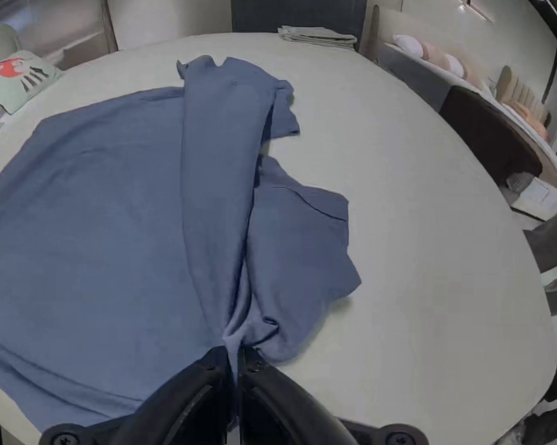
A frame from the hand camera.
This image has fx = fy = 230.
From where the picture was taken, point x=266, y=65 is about four hundred fifty-two millimetres away.
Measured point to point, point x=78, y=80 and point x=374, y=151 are nine hundred two millimetres apart.
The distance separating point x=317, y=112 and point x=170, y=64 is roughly four hundred forty-seven millimetres.
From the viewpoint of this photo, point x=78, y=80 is four hundred ninety millimetres away.
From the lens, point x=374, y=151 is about two hundred sixty-six millimetres away.
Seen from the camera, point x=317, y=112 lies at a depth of three hundred seven millimetres.
